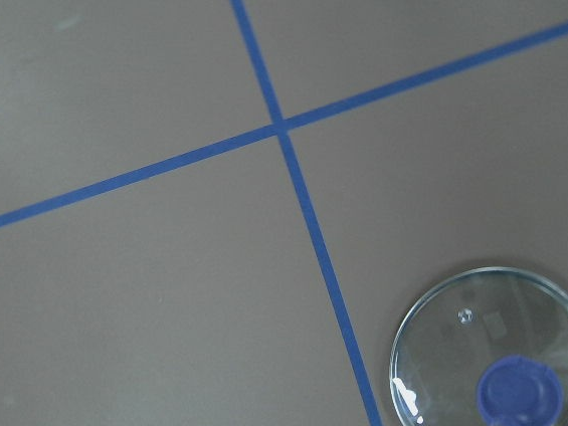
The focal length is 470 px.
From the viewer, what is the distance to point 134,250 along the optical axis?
1.366ft

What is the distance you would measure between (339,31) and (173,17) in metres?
0.15

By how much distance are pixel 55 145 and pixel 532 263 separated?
0.43 metres

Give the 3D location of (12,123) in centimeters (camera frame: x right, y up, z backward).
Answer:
(-24.6, 8.1, -41.8)

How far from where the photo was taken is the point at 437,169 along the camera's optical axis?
0.41 metres

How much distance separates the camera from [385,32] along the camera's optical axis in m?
0.41

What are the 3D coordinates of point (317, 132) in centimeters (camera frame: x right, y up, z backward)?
(2.9, 7.1, -41.0)

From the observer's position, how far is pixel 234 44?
1.346ft

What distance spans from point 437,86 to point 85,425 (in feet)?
1.43

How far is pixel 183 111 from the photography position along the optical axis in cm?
41.3

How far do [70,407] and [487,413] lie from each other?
369 mm

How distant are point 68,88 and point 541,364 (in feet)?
1.57

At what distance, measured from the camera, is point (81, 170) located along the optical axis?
41.7 cm

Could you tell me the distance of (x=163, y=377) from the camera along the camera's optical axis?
16.42 inches

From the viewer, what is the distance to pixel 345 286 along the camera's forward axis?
411 millimetres

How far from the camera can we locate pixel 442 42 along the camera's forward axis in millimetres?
405

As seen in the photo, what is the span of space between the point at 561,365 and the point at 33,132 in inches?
19.95

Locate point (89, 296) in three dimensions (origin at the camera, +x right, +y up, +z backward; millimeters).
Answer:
(-175, -76, -418)
